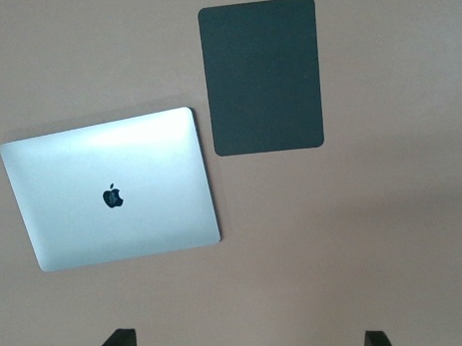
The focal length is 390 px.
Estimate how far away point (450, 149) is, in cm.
57.5
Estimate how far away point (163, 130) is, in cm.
57.0
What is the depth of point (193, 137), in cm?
57.1
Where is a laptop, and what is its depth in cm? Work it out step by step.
Location: (113, 190)
Edge pixels: (21, 211), (205, 174)
Size in pixels = sqrt((205 - 21)**2 + (211 - 174)**2) = 188 px
Real size ~ 30.3 cm
Distance from the camera = focal length * real size / size in pixels = 390 * 30.3 / 188 = 62.9 cm
